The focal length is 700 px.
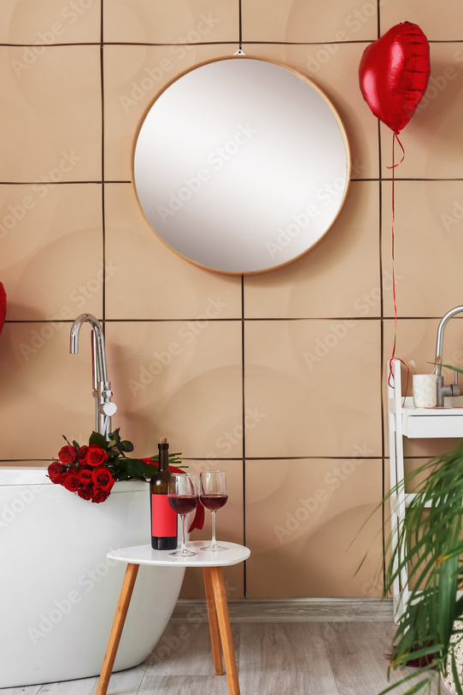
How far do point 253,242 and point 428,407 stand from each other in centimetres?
83

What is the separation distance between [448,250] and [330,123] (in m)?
0.62

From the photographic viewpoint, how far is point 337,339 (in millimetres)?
2490

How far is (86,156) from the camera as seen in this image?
2523mm

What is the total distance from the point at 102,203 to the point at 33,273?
35 cm

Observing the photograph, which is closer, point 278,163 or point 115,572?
point 115,572

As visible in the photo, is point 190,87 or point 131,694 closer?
point 131,694

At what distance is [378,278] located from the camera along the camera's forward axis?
249 centimetres

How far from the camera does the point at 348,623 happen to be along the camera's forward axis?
242 cm

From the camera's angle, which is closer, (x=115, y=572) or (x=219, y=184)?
(x=115, y=572)

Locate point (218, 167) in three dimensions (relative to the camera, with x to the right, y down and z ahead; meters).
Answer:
(-0.05, -0.63, 2.47)

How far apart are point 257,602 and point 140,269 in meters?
1.25

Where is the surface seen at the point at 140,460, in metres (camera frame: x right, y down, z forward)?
(-0.27, 0.33, 2.07)

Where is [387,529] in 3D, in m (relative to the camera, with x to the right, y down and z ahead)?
(0.55, 0.65, 2.46)

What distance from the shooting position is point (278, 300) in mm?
2502

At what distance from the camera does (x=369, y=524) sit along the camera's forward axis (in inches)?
97.5

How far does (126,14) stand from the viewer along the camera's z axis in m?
2.51

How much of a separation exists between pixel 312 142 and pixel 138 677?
1.82 metres

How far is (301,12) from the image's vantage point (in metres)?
2.49

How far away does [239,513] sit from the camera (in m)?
2.48

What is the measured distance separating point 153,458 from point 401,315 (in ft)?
3.34
